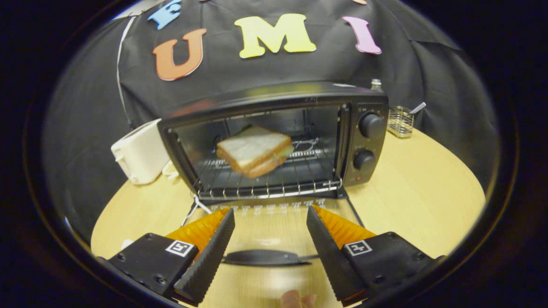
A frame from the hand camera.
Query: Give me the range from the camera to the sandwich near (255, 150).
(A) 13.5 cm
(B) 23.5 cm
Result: B
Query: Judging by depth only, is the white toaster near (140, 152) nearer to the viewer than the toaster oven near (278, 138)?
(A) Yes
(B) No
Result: B
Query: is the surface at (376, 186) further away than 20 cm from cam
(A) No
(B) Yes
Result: B
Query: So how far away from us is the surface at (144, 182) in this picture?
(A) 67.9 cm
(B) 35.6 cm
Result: B
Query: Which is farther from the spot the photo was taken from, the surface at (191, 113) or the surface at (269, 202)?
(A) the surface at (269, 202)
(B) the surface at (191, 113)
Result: A
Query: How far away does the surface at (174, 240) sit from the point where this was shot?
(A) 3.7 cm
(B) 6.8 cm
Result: B
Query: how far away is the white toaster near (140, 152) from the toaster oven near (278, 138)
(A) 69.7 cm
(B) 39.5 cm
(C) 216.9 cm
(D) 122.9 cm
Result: B
